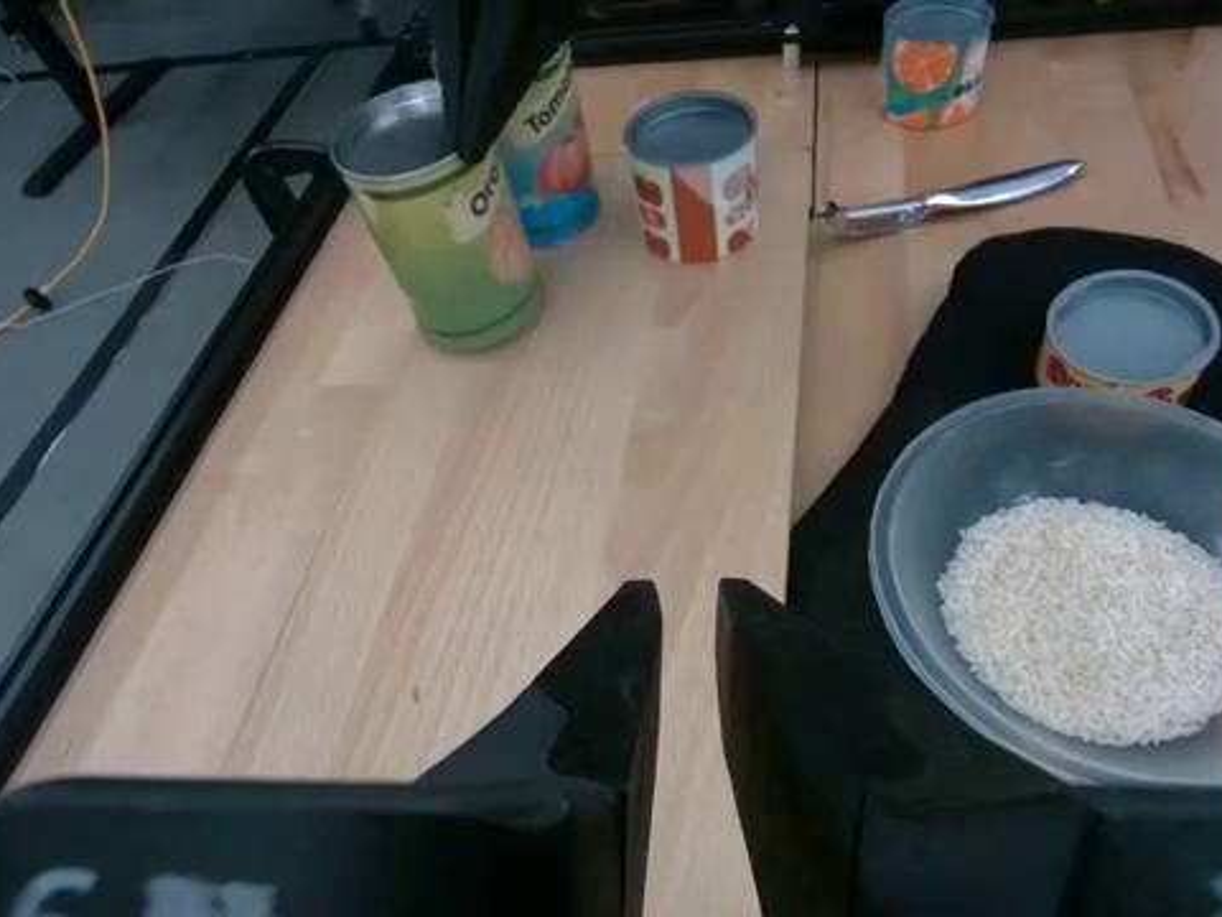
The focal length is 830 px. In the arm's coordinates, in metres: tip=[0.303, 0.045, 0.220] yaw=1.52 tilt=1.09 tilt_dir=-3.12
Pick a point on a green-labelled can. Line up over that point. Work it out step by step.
Green-labelled can: at (441, 227)
Going straight down, the gripper lands: below the image
Error right in the image: about -0.093 m
Error up in the image: about 0.250 m
Image right, in the arm's axes = (cos(yaw), sin(yaw)) = (cos(1.52), sin(1.52)) = (0.051, 0.999)
Image up, in the arm's axes = (-sin(yaw), cos(yaw)) = (-0.999, 0.051)
Move = error right * image right + error up * image up = -0.093 * (0.051, 0.999) + 0.250 * (-0.999, 0.051) = (-0.254, -0.080) m
Goal = tip + move = (0.303, 0.045) + (-0.254, -0.080) = (0.049, -0.035) m
Length of the move = sqrt((-0.254)^2 + (-0.080)^2) = 0.266 m
Lined up already (within 0.02 m)? 0.266 >= 0.02, so no
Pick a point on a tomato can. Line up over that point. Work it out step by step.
Tomato can: at (556, 156)
Going straight down, the gripper lands: below the image
Error right in the image: about -0.051 m
Error up in the image: about 0.340 m
Image right, in the arm's axes = (cos(yaw), sin(yaw)) = (cos(1.52), sin(1.52)) = (0.051, 0.999)
Image up, in the arm's axes = (-sin(yaw), cos(yaw)) = (-0.999, 0.051)
Move = error right * image right + error up * image up = -0.051 * (0.051, 0.999) + 0.340 * (-0.999, 0.051) = (-0.342, -0.034) m
Goal = tip + move = (0.303, 0.045) + (-0.342, -0.034) = (-0.039, 0.011) m
Length of the move = sqrt((-0.342)^2 + (-0.034)^2) = 0.344 m
Lined up already (within 0.02 m)? 0.344 >= 0.02, so no
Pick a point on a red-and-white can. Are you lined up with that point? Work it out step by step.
Red-and-white can: at (693, 174)
Going straight down, the gripper lands: below the image
Error right in the image: about 0.017 m
Error up in the image: about 0.300 m
Image right, in the arm's axes = (cos(yaw), sin(yaw)) = (cos(1.52), sin(1.52)) = (0.051, 0.999)
Image up, in the arm's axes = (-sin(yaw), cos(yaw)) = (-0.999, 0.051)
Move = error right * image right + error up * image up = 0.017 * (0.051, 0.999) + 0.300 * (-0.999, 0.051) = (-0.299, 0.032) m
Goal = tip + move = (0.303, 0.045) + (-0.299, 0.032) = (0.004, 0.077) m
Length of the move = sqrt((-0.299)^2 + 0.032^2) = 0.301 m
Lined up (within 0.02 m)? 0.301 >= 0.02, so no
